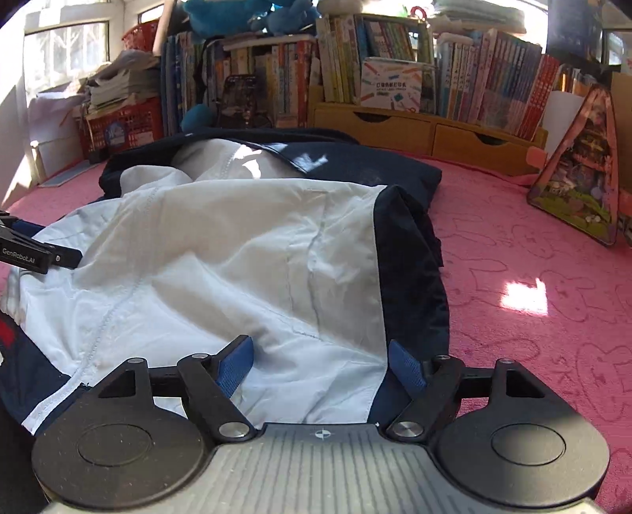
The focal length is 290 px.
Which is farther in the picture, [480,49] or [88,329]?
[480,49]

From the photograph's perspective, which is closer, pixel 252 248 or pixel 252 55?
pixel 252 248

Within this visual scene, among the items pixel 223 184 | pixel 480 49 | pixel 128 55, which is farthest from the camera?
pixel 128 55

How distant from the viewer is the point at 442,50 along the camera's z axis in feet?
1.405

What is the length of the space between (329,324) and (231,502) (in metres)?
0.118

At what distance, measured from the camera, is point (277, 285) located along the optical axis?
0.163 meters

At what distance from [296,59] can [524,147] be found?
501 millimetres

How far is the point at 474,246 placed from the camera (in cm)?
28.2

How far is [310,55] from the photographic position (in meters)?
0.482

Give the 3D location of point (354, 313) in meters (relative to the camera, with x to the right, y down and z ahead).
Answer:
(0.016, 0.021, 0.149)

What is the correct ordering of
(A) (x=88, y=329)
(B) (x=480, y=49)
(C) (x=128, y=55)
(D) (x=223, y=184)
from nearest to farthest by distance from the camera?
(A) (x=88, y=329) → (D) (x=223, y=184) → (B) (x=480, y=49) → (C) (x=128, y=55)

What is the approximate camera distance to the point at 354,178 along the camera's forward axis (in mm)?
301

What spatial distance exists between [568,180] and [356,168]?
35.4 centimetres

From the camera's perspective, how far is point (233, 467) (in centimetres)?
4.4

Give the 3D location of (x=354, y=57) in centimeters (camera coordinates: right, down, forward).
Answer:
(6.6, -45.4, 50.3)

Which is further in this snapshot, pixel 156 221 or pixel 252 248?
pixel 156 221

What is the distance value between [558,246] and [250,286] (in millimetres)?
375

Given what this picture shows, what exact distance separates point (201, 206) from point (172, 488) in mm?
204

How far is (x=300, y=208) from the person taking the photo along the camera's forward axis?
17.9 cm

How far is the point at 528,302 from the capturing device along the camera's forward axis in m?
0.214

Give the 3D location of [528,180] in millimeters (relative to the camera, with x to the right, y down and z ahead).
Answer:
(408, -182, 463)

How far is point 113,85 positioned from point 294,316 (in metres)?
0.768

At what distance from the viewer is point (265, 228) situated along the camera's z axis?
181mm
